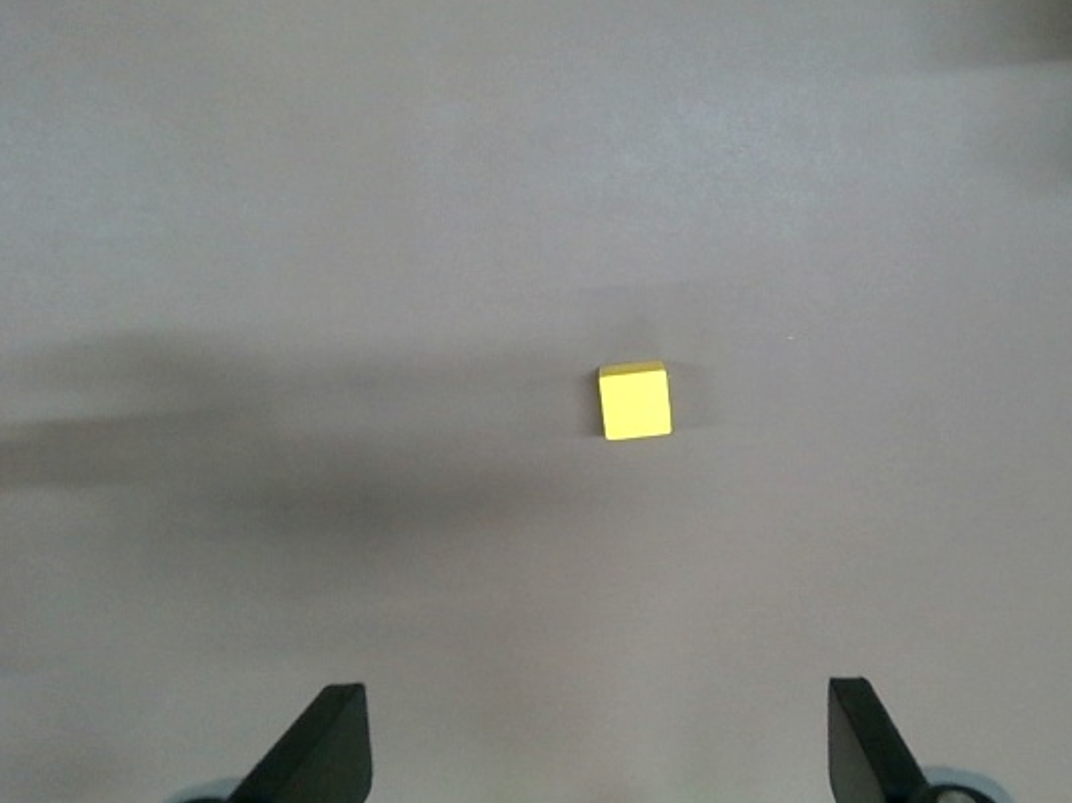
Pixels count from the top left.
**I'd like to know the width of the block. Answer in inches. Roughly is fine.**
2

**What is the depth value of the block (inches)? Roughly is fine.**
23

